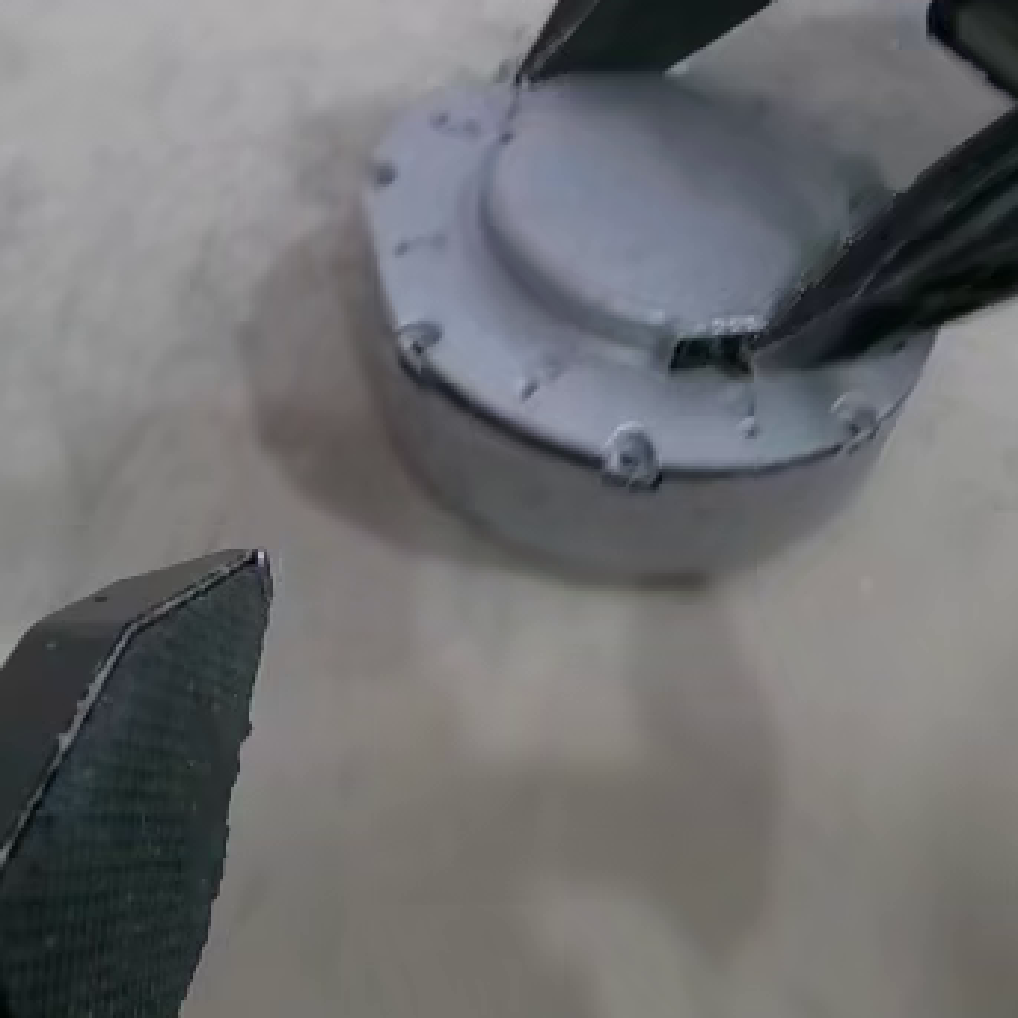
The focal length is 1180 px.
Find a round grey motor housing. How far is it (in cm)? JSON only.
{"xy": [580, 224], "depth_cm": 16.6}
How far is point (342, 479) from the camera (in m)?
0.18
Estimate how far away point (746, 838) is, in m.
0.16
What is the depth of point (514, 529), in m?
0.17
